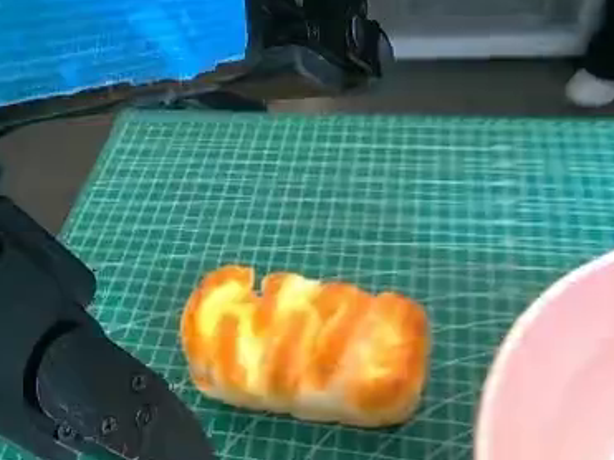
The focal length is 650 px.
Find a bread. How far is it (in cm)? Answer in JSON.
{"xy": [315, 351], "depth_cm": 27.4}
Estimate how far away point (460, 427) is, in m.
0.287
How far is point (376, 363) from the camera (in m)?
0.267
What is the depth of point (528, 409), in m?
0.222
